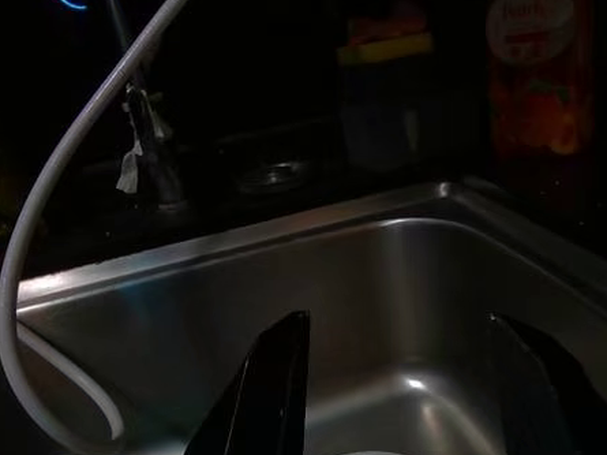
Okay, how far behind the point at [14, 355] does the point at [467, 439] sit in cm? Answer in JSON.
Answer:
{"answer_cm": 10.0}
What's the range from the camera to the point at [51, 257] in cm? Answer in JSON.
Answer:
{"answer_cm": 49.2}
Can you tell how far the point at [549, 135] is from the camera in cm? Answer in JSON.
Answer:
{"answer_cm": 45.5}
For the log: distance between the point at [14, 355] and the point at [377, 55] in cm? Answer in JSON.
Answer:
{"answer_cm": 36.1}
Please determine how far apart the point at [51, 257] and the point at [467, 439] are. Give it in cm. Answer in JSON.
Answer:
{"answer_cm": 38.1}
